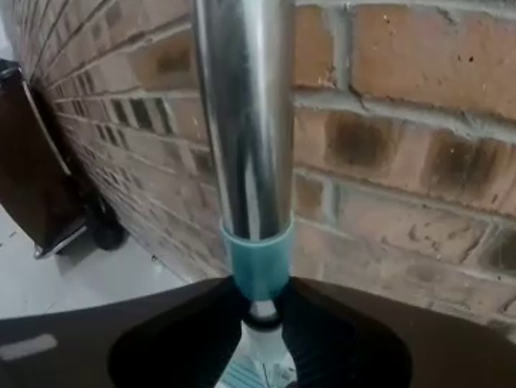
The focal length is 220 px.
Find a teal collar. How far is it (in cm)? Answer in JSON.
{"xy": [258, 261], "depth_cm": 8.2}
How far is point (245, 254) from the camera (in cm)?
8.2
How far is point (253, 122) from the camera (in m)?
0.07
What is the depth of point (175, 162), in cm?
29.1
